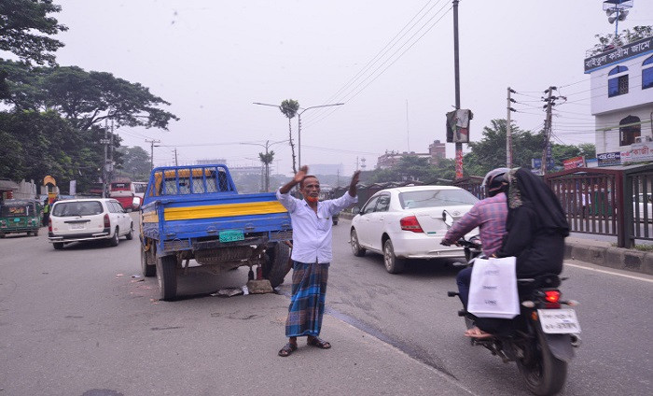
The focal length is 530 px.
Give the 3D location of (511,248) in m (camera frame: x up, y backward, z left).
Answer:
(-0.35, -3.65, -1.28)

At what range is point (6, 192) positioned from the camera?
122ft

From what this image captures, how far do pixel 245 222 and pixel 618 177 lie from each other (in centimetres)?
664

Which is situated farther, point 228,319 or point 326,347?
point 228,319

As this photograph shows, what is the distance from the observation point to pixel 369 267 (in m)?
10.1

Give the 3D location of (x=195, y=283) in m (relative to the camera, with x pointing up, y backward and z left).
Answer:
(-1.46, -9.02, 2.24)

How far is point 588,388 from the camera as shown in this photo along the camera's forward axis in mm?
3764

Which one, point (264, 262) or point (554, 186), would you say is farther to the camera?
point (554, 186)

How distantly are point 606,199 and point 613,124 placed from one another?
106 ft

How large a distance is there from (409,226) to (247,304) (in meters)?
2.92

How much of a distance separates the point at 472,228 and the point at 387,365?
52.0 inches

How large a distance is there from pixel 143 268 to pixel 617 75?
36.6 m

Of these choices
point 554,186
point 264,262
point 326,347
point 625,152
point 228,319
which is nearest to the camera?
point 326,347

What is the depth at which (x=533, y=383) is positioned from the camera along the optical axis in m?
3.64

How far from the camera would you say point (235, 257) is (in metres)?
7.22

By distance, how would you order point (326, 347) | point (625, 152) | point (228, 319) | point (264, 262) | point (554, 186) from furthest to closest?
point (625, 152)
point (554, 186)
point (264, 262)
point (228, 319)
point (326, 347)

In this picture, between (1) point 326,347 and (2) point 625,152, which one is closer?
(1) point 326,347

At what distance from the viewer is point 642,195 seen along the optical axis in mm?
8820

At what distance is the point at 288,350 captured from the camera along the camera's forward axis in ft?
15.4

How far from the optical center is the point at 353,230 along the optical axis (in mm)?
11844

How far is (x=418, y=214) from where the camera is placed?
8.48 m

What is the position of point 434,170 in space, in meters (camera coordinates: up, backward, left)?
(3.64, -69.88, -14.25)

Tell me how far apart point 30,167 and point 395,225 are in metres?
33.0
